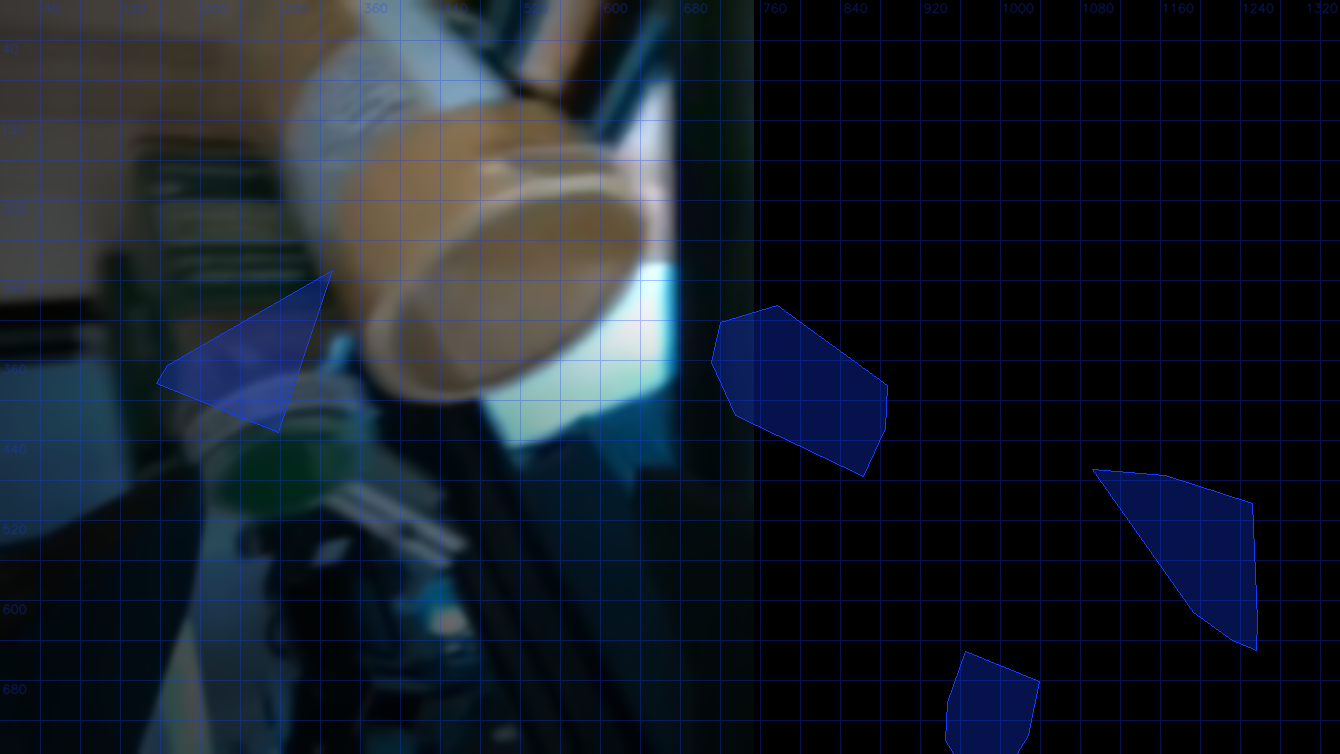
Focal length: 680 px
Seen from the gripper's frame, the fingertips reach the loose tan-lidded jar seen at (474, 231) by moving 0.7 centimetres to the right, 3.8 centimetres up and 1.9 centimetres forward.
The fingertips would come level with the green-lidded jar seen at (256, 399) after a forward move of 4.1 centimetres.
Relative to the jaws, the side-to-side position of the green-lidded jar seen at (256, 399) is 3.5 centimetres to the left.
